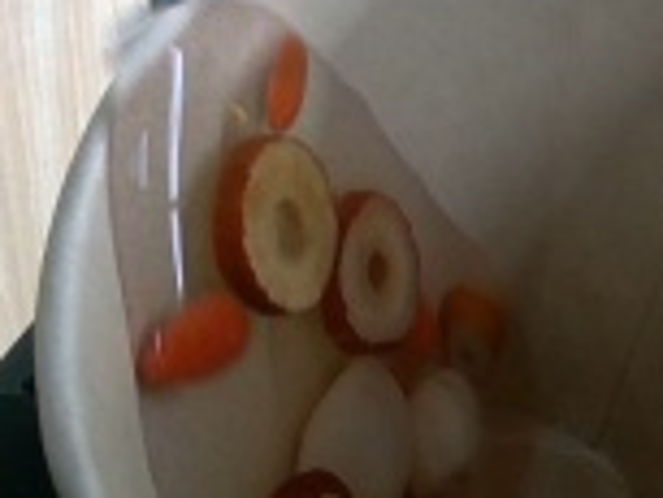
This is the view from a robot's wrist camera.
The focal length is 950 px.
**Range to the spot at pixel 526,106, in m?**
0.115 m

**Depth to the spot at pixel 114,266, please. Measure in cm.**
8.1 cm

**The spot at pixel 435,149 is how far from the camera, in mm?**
121 mm

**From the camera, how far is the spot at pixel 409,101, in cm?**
11.4 cm

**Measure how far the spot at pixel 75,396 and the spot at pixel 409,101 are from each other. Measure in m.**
0.060 m

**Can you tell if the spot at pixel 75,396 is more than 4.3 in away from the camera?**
no

